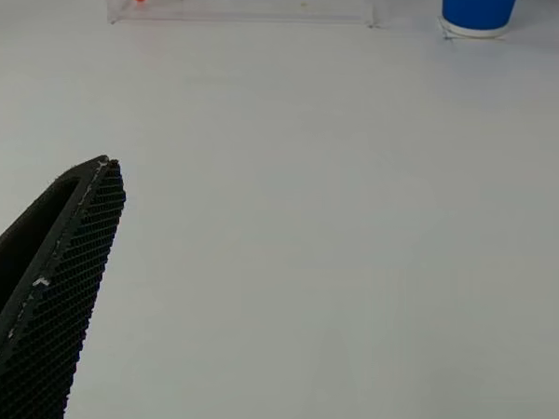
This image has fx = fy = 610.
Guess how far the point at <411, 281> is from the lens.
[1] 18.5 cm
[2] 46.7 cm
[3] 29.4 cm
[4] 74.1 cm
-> [3]
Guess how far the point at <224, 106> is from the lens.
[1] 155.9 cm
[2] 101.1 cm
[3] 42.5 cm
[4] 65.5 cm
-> [3]
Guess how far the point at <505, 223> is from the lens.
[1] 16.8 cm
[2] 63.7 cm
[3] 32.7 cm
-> [3]
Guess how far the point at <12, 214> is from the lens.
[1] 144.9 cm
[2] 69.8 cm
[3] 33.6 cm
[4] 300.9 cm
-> [3]
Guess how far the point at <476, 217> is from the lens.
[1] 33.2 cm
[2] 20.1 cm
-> [1]
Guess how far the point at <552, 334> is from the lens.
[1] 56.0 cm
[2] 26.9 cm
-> [2]
